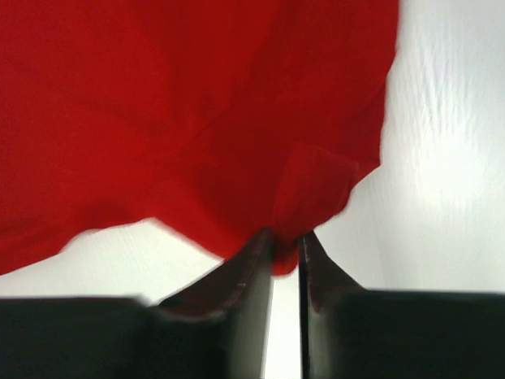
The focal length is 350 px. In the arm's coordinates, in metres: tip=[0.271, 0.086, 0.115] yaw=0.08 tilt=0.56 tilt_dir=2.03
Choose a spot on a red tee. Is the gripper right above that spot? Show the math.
Red tee: pixel (183, 111)
Going straight down, the gripper lands at: (319, 173)
Error right in the image ≈ -0.091 m
Error up in the image ≈ 0.039 m
Image right, in the arm's axes = (cos(yaw), sin(yaw)) = (cos(0.08), sin(0.08)) = (0.997, 0.080)
Image up, in the arm's axes = (-sin(yaw), cos(yaw)) = (-0.080, 0.997)
Move = error right × image right + error up × image up = -0.091 × (0.997, 0.080) + 0.039 × (-0.080, 0.997) = (-0.094, 0.032) m
New position = tip + move = (0.271, 0.086) + (-0.094, 0.032) = (0.177, 0.118) m
Length of the move = √((-0.094)² + 0.032²) = 0.099 m
Lined up (within 0.02 m)? 0.099 ≥ 0.02, so no
